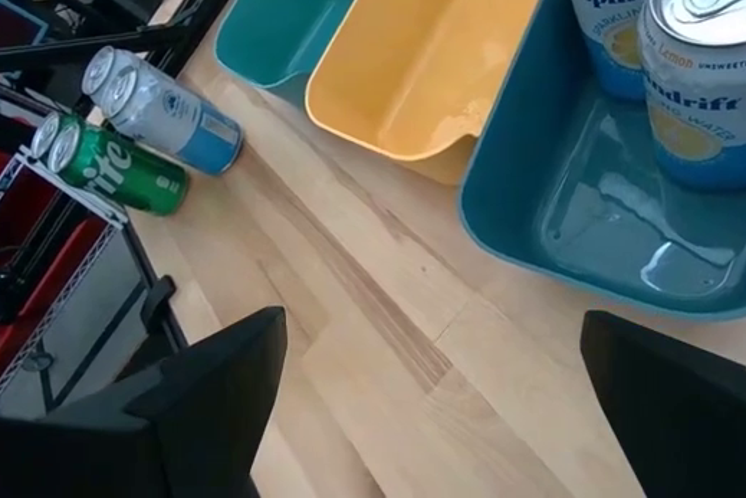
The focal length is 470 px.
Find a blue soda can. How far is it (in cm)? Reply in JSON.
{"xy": [157, 114], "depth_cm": 42.1}
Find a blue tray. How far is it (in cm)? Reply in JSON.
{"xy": [572, 207], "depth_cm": 28.7}
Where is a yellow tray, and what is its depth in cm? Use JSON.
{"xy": [410, 72], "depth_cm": 38.8}
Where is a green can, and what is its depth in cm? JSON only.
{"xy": [97, 160], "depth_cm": 44.7}
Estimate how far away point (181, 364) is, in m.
0.074
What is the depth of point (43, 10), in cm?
237.9
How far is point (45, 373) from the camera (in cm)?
226.9
